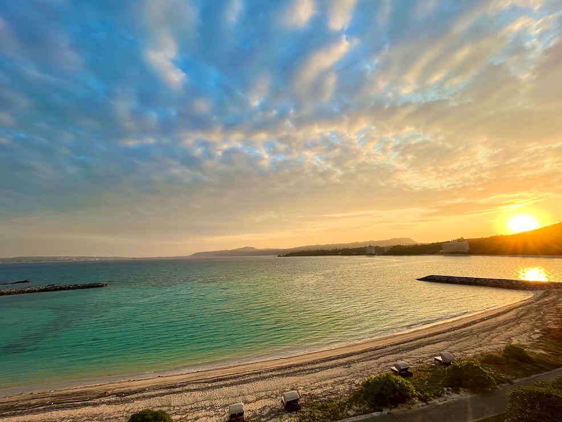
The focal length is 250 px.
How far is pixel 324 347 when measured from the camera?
2462cm

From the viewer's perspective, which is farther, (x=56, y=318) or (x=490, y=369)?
(x=56, y=318)

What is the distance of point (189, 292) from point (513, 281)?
7631cm

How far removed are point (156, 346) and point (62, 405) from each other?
11380mm

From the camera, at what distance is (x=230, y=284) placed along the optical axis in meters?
78.6

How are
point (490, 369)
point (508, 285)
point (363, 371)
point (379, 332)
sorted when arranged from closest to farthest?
1. point (490, 369)
2. point (363, 371)
3. point (379, 332)
4. point (508, 285)

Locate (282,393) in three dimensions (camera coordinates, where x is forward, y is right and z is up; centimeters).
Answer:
(1499, 10, -1103)

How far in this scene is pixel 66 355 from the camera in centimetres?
2650

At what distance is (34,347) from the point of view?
29766 millimetres

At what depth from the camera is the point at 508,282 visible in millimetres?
54833

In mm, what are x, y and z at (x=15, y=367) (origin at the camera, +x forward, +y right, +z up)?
(24326, -25705, -15310)

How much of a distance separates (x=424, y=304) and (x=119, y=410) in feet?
139

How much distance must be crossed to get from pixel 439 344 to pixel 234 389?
17205 mm

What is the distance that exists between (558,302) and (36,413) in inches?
2172

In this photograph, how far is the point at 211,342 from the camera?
2754cm

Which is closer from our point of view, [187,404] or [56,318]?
[187,404]

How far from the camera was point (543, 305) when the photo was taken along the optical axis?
1285 inches

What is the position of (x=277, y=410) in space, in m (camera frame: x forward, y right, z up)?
(12.85, -0.18, -10.33)

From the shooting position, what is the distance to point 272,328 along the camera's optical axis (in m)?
31.0

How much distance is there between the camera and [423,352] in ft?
64.6

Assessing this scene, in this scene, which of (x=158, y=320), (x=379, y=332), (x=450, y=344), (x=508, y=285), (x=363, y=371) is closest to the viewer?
(x=363, y=371)

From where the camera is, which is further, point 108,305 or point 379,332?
point 108,305

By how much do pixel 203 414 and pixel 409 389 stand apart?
10.6 meters
